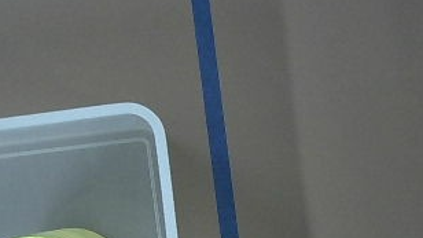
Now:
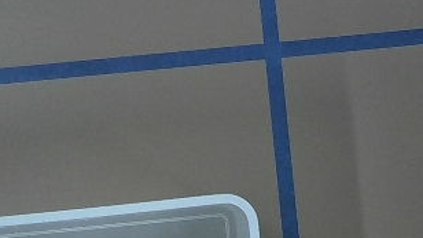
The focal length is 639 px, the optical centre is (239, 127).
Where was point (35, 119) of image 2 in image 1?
out of view
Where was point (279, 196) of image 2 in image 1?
[206, 116]
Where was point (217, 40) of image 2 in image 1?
out of view
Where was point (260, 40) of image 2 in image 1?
out of view
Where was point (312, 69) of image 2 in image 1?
out of view
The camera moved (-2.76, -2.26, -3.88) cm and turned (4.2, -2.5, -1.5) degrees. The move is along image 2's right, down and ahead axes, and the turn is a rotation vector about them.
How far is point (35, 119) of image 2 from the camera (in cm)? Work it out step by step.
Match in image 1: out of view, so can't triangulate
Estimated depth ≈ 39.1 cm
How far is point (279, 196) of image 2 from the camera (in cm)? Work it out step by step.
Match in image 1: (206, 116)
Lens distortion: small
With the camera's turn undone = (206, 116) rotated by (-4.2, 2.5, 1.5) degrees = (234, 162)
Disparity in x = 234 − 279 = -45 px
Pixels from centre = 234 − 239 = -5 px
Depth = (focal length × move right − pixels from centre × move ahead) ÷ disparity = (639 × (-2.76) − (-5) × (-3.88)) ÷ (-45) = (-1763.64 − 19.4) ÷ (-45) = -1783.04 ÷ (-45) = 39.6 cm
